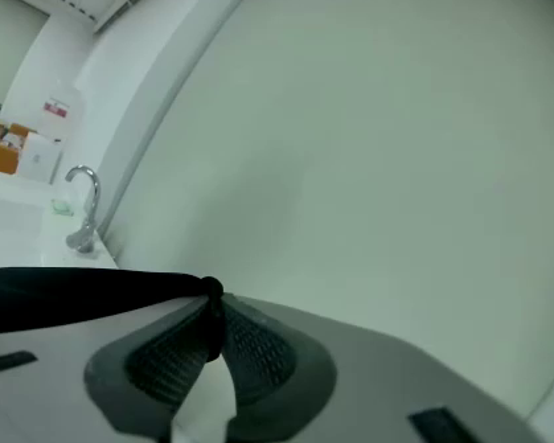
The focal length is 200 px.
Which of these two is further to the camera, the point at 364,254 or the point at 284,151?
the point at 284,151

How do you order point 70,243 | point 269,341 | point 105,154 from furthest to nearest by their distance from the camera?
point 105,154 > point 70,243 > point 269,341

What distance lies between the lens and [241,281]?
47.0cm

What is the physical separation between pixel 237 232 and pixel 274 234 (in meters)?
0.095

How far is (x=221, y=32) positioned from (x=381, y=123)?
808 mm

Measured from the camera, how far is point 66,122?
810mm

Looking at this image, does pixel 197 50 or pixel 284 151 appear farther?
pixel 197 50

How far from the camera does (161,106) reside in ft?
2.098

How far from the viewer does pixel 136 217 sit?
62.6 cm

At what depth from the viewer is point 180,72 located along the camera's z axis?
24.55 inches

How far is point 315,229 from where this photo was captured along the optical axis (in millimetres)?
432

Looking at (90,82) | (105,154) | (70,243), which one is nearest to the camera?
(70,243)

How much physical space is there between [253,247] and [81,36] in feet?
14.910

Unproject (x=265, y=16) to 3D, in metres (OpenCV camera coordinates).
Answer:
(0.010, -0.806, 0.567)

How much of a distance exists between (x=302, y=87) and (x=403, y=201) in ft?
1.229

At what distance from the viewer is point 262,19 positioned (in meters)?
0.570

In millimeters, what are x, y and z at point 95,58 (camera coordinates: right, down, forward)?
(-1822, -1735, 1114)

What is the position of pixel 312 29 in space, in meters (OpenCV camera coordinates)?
(0.158, -0.601, 0.492)

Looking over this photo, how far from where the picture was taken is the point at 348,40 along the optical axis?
44.9 cm

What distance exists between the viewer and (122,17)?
112.2 cm

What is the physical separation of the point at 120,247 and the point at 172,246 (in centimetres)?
31.2

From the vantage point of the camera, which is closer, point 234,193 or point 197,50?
point 234,193

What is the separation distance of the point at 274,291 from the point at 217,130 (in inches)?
19.02
